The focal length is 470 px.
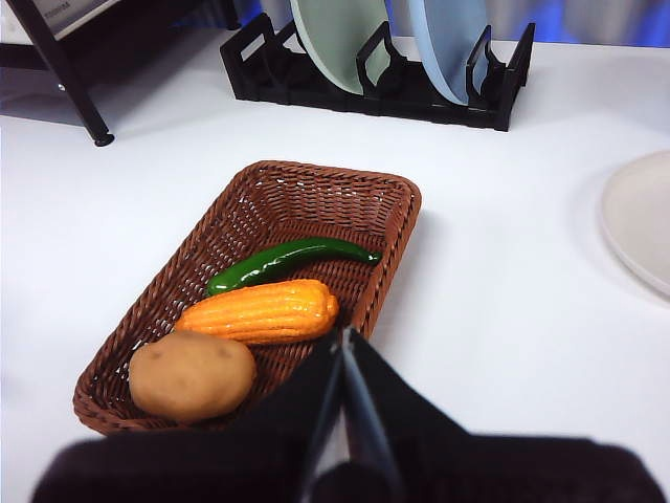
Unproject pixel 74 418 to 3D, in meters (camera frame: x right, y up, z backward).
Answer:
(-0.224, -0.141, -0.396)

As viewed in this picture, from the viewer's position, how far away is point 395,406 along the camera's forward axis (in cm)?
8.8

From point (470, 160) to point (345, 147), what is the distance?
15.6 cm

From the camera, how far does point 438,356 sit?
0.39 metres

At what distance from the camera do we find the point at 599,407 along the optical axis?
0.34 meters

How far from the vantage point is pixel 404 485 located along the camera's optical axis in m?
0.07

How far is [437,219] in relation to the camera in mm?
494

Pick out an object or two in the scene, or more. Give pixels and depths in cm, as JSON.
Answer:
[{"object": "ribbed orange-yellow corn cob", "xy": [261, 312], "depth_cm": 36.7}, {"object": "tan rounded potato", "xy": [192, 374], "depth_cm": 32.4}, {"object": "glossy dark green cucumber", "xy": [288, 261], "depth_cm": 42.7}, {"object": "shallow reddish-brown woven wicker basket", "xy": [391, 253], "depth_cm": 38.4}]

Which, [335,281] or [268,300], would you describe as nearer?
[268,300]

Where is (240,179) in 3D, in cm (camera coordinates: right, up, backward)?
(-10.4, 7.1, -47.6)

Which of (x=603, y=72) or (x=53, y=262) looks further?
(x=603, y=72)

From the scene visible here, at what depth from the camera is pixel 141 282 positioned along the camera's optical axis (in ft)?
1.61

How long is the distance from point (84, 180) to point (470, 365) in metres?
0.55

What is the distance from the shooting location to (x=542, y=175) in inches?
20.33

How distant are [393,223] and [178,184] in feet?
1.02

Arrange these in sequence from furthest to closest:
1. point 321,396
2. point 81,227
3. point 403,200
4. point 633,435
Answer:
point 81,227 → point 403,200 → point 633,435 → point 321,396

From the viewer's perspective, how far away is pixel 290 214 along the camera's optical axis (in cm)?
50.2

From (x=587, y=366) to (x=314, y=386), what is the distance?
0.34 m
